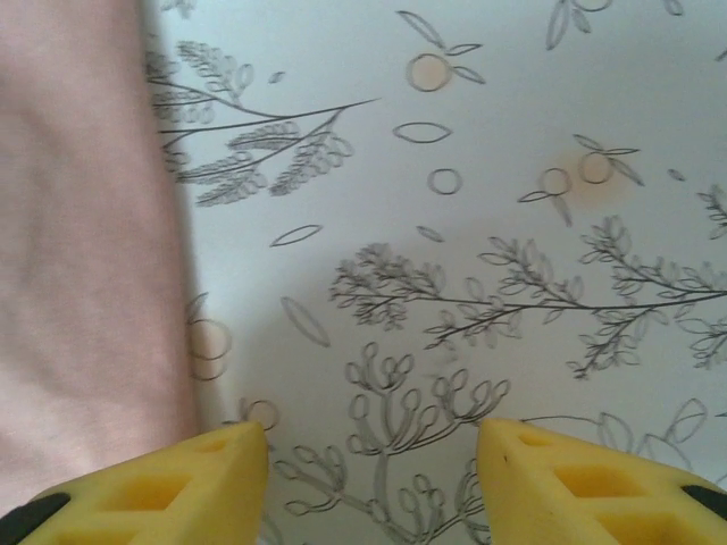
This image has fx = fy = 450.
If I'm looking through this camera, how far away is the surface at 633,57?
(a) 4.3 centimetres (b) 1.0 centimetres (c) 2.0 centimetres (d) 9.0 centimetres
(d)
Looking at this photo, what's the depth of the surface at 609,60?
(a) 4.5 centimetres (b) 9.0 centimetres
(b)
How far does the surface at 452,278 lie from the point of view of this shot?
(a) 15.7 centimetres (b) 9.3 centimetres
(b)
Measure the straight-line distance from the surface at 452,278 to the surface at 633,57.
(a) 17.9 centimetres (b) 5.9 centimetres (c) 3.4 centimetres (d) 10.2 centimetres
(b)
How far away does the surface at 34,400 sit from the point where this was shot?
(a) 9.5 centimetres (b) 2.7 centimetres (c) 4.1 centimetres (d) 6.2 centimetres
(a)
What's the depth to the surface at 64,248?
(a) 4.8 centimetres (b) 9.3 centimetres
(b)
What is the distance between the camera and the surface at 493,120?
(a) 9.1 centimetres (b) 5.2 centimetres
(a)
